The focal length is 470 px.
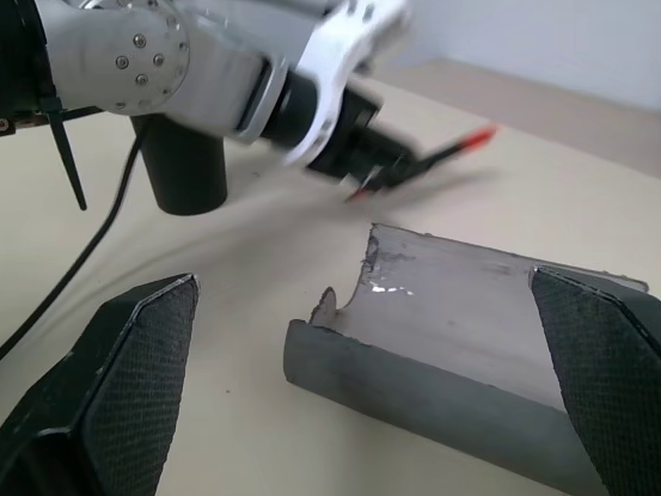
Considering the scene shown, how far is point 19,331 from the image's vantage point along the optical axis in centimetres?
25.7

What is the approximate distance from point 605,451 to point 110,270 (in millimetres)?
301

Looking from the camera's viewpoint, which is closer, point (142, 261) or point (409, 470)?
point (409, 470)

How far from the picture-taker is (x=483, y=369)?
0.779ft

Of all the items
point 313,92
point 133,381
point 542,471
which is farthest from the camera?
point 313,92

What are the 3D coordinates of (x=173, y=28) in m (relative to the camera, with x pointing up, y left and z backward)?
(0.099, 0.071, -0.213)

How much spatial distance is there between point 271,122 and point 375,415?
0.170 meters

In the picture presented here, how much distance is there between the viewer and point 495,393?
0.188m

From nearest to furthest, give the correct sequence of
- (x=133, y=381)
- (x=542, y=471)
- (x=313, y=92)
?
1. (x=133, y=381)
2. (x=542, y=471)
3. (x=313, y=92)

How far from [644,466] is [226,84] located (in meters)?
0.239

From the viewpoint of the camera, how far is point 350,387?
8.45 inches

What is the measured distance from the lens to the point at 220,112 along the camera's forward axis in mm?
257

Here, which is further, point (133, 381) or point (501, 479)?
point (501, 479)

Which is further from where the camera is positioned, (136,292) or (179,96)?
(179,96)

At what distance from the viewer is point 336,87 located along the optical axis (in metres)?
0.279

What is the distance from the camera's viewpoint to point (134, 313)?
7.1cm

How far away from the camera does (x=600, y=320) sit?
7.7cm

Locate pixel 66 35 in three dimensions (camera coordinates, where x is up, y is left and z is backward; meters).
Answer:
(0.083, 0.103, -0.183)

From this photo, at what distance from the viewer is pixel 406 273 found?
0.289 meters

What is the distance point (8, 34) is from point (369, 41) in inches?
7.33

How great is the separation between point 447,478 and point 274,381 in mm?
92

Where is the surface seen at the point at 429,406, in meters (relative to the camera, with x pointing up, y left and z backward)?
(-0.068, -0.042, -0.201)

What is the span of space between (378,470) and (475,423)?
45 mm
